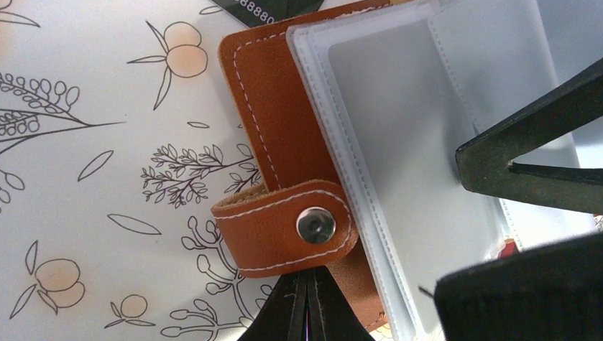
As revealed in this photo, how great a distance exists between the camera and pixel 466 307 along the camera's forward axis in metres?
0.049

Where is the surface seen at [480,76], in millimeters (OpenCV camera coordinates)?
(61, -32, 105)

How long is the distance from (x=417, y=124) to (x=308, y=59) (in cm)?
4.1

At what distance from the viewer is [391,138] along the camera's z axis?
8.5cm

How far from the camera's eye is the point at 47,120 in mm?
76

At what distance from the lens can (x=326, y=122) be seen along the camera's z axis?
0.073m

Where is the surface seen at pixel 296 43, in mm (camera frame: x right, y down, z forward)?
(-1, -28, 69)

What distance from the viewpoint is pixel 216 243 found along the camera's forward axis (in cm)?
9.3

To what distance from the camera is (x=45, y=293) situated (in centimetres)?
7.9

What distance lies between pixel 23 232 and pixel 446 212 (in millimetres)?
117

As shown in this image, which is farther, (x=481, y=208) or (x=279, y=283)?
(x=481, y=208)

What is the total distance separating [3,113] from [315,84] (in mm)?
74

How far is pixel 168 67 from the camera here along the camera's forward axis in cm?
8.4

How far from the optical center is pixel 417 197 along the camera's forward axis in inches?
3.57

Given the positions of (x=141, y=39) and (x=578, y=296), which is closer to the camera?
(x=578, y=296)

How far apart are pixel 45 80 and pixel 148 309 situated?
6.6 cm

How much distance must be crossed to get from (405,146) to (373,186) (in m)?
0.017

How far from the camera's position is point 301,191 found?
2.96 inches

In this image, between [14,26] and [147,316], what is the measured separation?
81 mm

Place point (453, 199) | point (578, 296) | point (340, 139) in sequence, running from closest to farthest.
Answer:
point (578, 296) → point (340, 139) → point (453, 199)

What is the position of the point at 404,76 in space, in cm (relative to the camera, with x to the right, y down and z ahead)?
(2.9, -2.7, 8.9)

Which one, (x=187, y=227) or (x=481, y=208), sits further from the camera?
(x=481, y=208)

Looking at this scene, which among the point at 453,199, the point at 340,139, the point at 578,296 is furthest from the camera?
the point at 453,199
